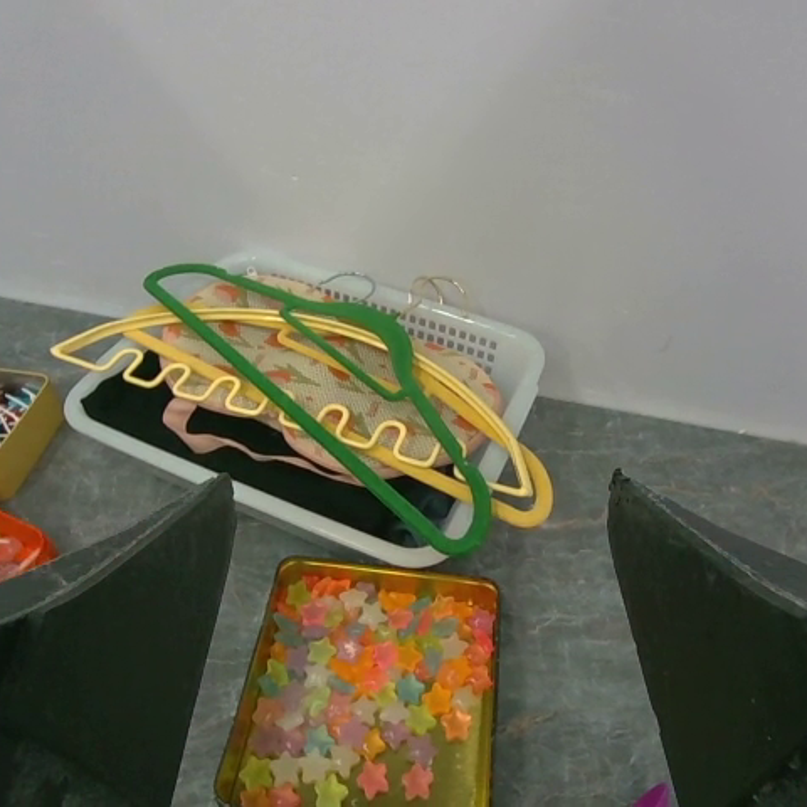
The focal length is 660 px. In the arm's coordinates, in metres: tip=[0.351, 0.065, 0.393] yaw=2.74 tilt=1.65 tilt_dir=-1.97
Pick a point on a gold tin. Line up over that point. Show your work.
Gold tin: pixel (463, 764)
Spot straight below the gripper: below the image
Offset right in the image ≈ 0.036 m
Offset up in the image ≈ 0.051 m
Image right, in the arm's axes = (cos(yaw), sin(yaw)) = (cos(2.74), sin(2.74)) = (-0.920, 0.391)
Image up, in the arm's axes = (-sin(yaw), cos(yaw)) = (-0.391, -0.920)
Move = offset right × image right + offset up × image up = 0.036 × (-0.920, 0.391) + 0.051 × (-0.391, -0.920) = (-0.053, -0.033) m
Target = tip + move = (0.351, 0.065) + (-0.053, -0.033) = (0.298, 0.032) m
Length of the move = √((-0.053)² + (-0.033)²) = 0.062 m
Lined up already (within 0.02 m)? 0.062 ≥ 0.02, so no
